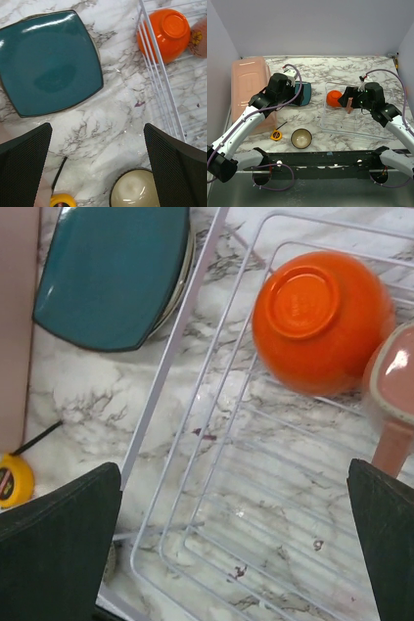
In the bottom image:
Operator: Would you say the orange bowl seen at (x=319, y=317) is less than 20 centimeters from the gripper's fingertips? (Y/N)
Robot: Y
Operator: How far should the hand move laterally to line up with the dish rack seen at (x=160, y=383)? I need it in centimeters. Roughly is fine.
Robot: Maybe 5 centimeters left.
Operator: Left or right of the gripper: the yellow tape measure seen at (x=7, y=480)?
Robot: Should be left.
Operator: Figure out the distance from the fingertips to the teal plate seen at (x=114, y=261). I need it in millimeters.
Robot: roughly 336 millimeters
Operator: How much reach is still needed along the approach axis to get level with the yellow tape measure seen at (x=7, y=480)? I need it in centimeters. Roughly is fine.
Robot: Still 16 centimeters.
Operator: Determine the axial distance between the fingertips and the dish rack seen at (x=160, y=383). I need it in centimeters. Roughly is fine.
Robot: 11 centimeters along the approach axis.
